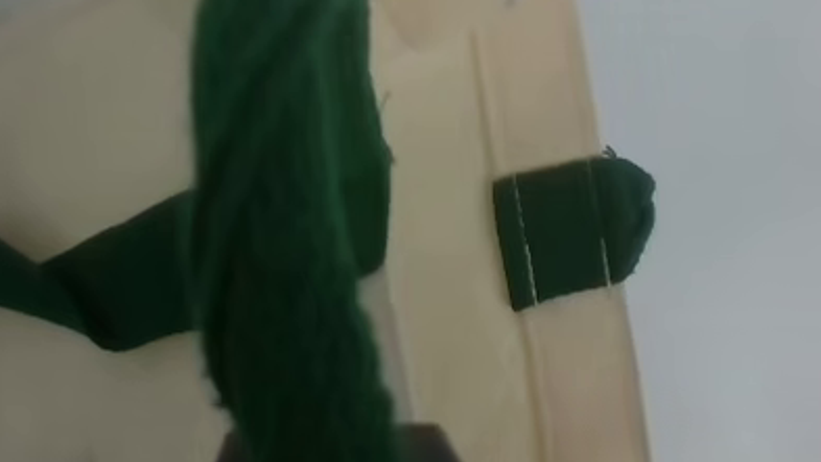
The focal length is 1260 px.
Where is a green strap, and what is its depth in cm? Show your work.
Pixel: (577, 218)
Edge pixels: (565, 163), (592, 287)
Size in the image = √((592 − 565)² + (287 − 163)²) = 127 px
True size ≈ 4.7 cm
Distance from the camera = focal length × true size / size in the image = 1260 × 4.7 / 127 = 46.6 cm
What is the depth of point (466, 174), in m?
0.464
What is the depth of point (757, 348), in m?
0.478
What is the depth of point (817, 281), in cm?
48.5
